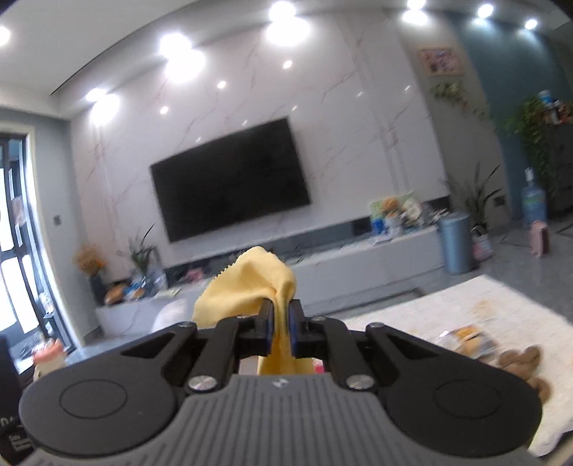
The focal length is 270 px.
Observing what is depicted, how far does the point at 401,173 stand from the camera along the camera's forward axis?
192.3 centimetres

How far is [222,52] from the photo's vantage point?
6.038ft

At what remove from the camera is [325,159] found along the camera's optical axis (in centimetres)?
195.0

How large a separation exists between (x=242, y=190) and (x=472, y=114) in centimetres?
214.6

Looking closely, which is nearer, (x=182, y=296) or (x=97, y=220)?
(x=182, y=296)

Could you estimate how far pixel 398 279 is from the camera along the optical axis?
1817 mm

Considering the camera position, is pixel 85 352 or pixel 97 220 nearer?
pixel 85 352

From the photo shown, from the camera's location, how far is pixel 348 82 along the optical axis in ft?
5.986

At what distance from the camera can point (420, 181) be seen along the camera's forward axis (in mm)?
1922

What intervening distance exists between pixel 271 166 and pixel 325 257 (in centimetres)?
75.7

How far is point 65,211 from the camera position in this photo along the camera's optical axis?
204.4 cm

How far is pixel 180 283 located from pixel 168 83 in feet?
5.846

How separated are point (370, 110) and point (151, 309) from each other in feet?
7.881

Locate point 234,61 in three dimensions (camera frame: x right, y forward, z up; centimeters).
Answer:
(-41.7, 185.1, 150.6)

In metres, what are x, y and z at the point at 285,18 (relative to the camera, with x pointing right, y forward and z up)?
(0.011, 1.734, 1.940)

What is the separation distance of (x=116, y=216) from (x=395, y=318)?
242.3 centimetres

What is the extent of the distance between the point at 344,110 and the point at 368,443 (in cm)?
215.9

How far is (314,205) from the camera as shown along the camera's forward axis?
2.019m

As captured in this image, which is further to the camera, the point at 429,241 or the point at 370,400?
the point at 429,241

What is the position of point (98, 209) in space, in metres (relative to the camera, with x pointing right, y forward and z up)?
(-1.809, 2.159, 0.316)

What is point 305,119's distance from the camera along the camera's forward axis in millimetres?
1907
